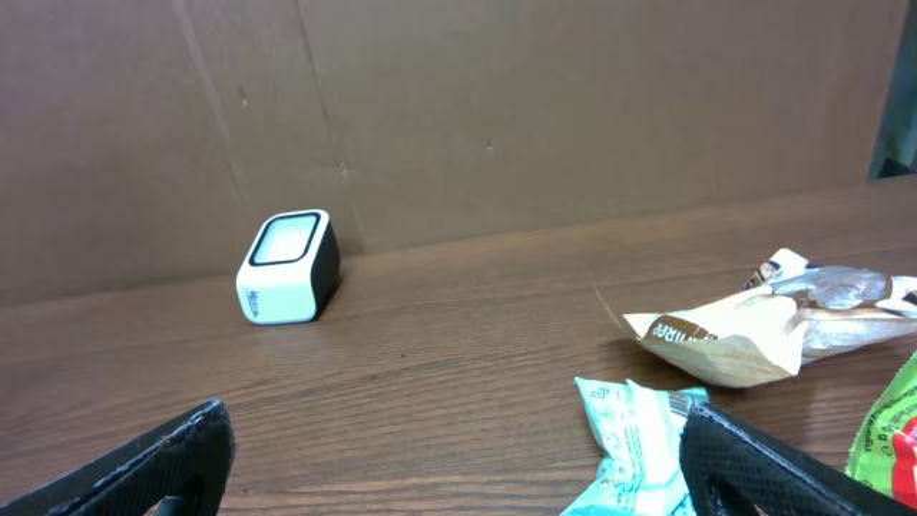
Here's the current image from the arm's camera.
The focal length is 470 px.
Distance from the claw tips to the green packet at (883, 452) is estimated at 23 centimeters.
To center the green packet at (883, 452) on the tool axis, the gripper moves 19 centimeters to the right and 10 centimeters down.
